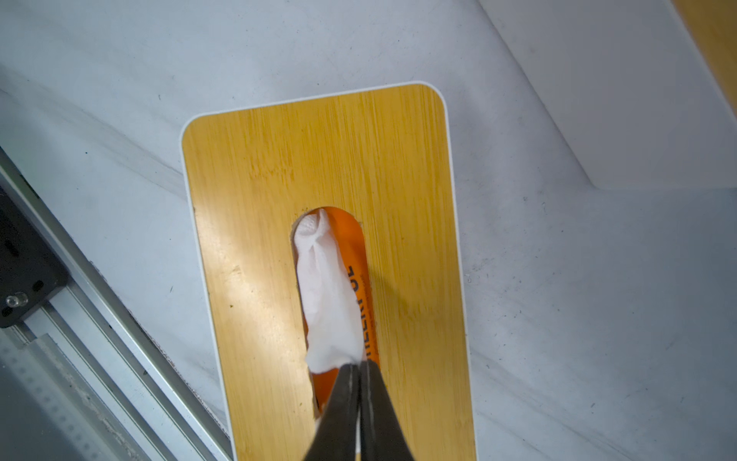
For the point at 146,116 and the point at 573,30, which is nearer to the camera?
the point at 573,30

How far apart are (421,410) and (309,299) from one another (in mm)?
82

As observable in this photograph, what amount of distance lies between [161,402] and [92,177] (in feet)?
0.633

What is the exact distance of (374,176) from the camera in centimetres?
12.5

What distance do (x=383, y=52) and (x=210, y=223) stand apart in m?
0.184

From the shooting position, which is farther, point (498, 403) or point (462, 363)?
point (498, 403)

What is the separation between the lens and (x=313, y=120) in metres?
0.122

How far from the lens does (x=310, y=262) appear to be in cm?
11.8

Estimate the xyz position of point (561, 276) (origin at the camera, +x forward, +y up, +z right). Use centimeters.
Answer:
(22.7, -3.7, 17.9)

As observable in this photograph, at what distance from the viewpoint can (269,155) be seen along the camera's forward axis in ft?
0.403

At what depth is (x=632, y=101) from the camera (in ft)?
0.510

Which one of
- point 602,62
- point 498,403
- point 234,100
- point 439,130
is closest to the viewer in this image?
point 439,130

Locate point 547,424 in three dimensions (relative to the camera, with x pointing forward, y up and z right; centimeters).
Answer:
(23.6, -16.5, 17.4)

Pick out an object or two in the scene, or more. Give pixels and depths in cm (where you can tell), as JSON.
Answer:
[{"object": "tissue box", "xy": [246, 239], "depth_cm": 12.5}, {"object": "tissue paper", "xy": [327, 304]}]

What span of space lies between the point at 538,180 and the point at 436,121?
6.03 inches

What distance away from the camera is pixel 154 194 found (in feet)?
0.717

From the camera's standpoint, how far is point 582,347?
0.232 m

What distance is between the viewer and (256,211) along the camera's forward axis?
0.124 metres
